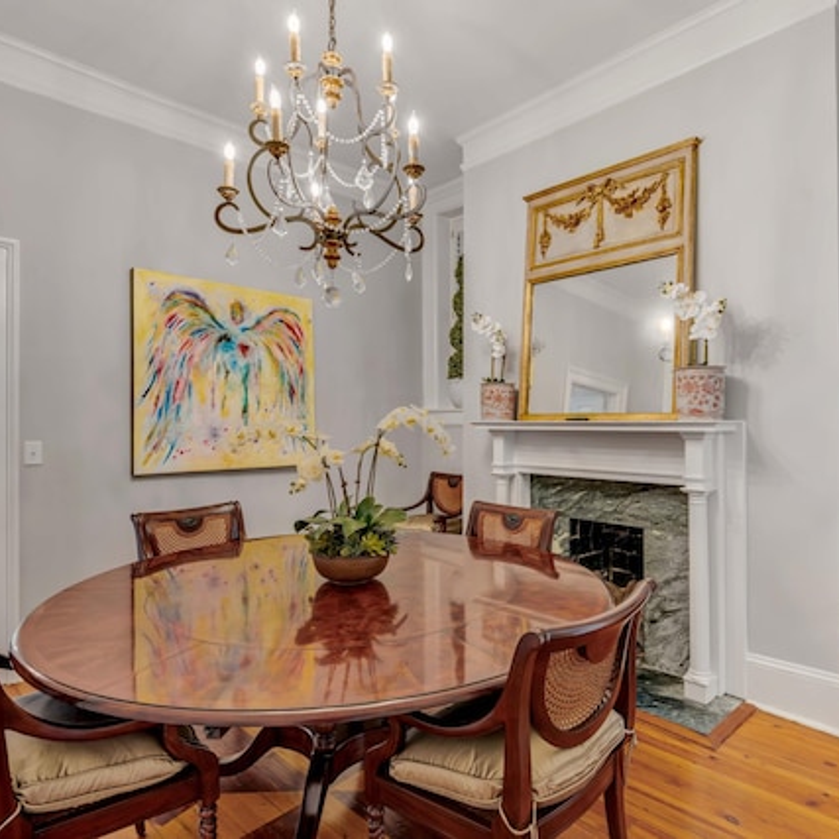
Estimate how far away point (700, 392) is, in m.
2.592
